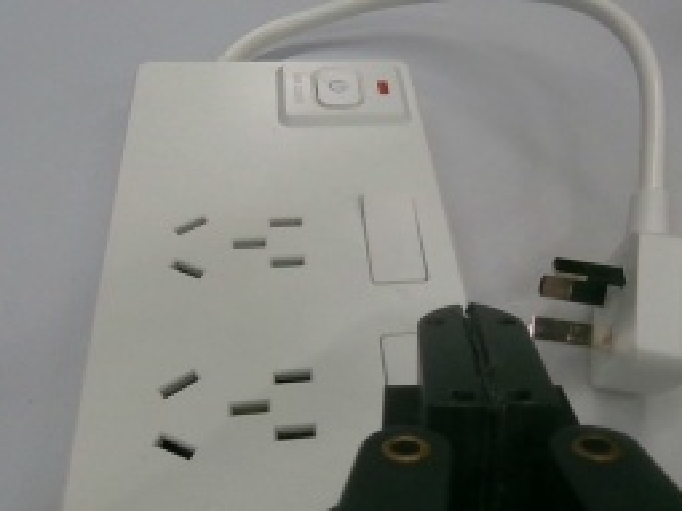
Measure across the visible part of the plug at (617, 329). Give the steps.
Real size ~ 3.4 cm
Endpoints: (617, 252), (617, 389)
Size in pixels = 389 - 252 = 137 px
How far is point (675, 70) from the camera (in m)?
0.245
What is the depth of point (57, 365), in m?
0.145
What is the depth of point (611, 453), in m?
0.072
